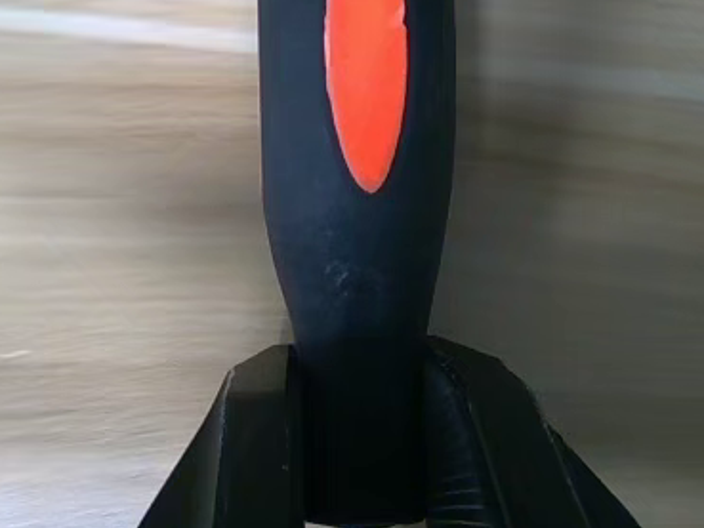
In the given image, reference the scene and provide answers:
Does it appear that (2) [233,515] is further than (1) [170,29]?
No

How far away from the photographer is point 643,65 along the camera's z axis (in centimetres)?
11.4

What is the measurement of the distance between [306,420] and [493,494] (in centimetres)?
2.7

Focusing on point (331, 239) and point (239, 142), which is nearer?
point (331, 239)

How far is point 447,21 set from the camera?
8.9cm

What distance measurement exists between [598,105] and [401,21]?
0.135ft

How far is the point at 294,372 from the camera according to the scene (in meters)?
0.09

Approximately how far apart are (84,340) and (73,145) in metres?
0.03

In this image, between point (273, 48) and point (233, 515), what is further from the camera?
point (273, 48)

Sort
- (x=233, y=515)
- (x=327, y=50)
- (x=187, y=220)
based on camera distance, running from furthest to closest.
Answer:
1. (x=187, y=220)
2. (x=327, y=50)
3. (x=233, y=515)

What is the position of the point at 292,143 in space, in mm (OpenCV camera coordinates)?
(-7, -14, 87)

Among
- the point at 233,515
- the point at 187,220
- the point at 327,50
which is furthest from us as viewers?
the point at 187,220

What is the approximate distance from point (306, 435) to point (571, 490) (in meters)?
0.03

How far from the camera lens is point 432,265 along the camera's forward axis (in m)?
0.09

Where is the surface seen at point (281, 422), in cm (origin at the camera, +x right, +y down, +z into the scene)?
(-0.7, 1.6, 7.3)

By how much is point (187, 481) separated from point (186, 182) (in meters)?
0.05

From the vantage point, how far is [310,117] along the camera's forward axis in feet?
0.28

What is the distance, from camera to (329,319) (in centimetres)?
8.7

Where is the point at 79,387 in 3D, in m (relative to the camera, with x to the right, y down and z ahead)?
(-0.039, 0.018, 0.103)

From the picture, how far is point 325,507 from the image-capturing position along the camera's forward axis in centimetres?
8.6

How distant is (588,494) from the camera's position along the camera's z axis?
7.0 cm

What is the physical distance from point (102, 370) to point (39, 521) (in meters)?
0.02

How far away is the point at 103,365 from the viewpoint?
10.4 centimetres
